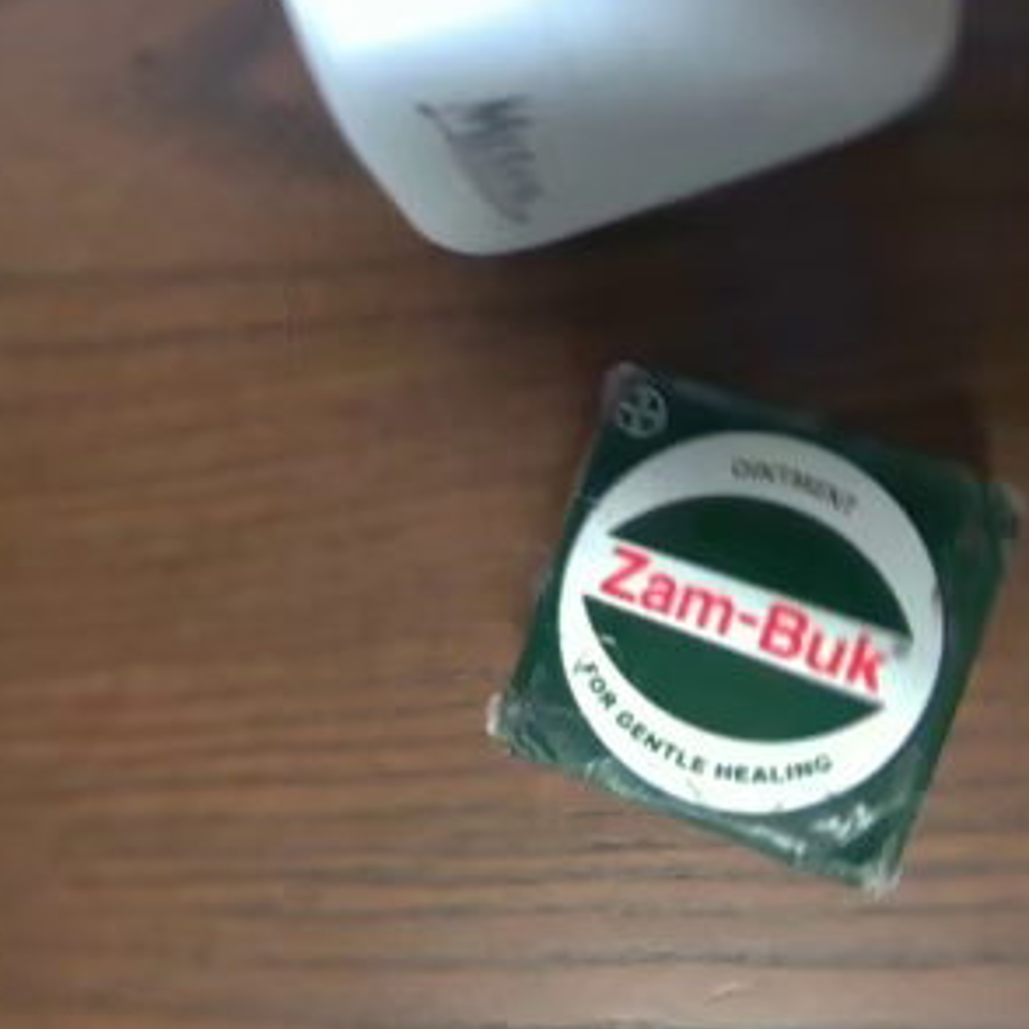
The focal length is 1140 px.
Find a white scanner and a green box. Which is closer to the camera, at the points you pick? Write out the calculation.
White scanner: pixel (596, 36), depth ≈ 14.5 cm
Green box: pixel (824, 677), depth ≈ 17.1 cm
Comparison: 14.5 < 17.1
Answer: white scanner
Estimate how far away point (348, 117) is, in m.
0.156
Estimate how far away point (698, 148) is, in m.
0.180
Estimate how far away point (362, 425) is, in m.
0.217
